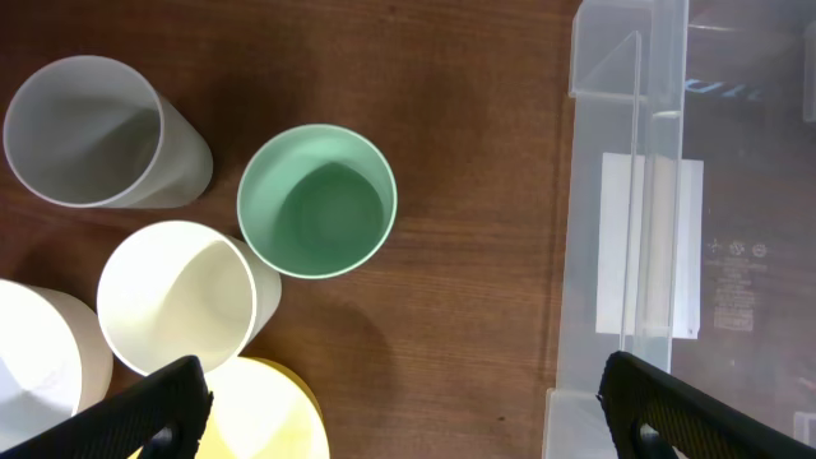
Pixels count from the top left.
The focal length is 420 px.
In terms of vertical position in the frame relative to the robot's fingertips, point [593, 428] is further down.
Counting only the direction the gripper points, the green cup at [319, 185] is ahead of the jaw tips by 0.195 m.
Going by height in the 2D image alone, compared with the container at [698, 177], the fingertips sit lower.
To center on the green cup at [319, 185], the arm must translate left.
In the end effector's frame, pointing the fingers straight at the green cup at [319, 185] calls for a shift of 0.060 m left and 0.024 m down.
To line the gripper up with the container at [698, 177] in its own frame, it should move 0.205 m right and 0.022 m down.
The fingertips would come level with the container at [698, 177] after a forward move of 0.207 m.
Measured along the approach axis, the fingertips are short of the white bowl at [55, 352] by 0.138 m.
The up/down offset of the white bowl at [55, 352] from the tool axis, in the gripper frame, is 0.121 m down.
